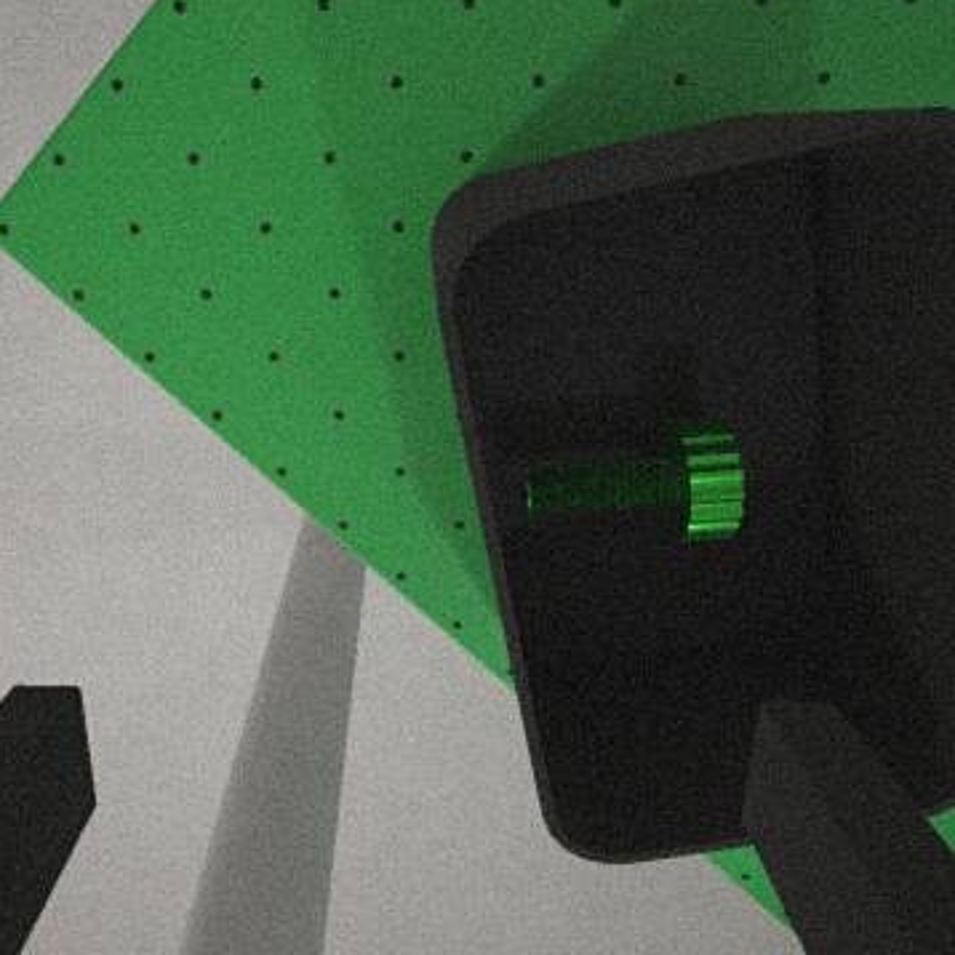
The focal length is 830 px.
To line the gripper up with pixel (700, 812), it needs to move 3.2 inches to the right.
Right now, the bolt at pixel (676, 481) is 6.4 inches from the gripper tips.
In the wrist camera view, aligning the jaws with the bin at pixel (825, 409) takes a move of 5.1 inches to the right and 0.2 inches up.
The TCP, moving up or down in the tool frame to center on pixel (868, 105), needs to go 3.8 inches up.
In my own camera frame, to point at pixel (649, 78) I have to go up.
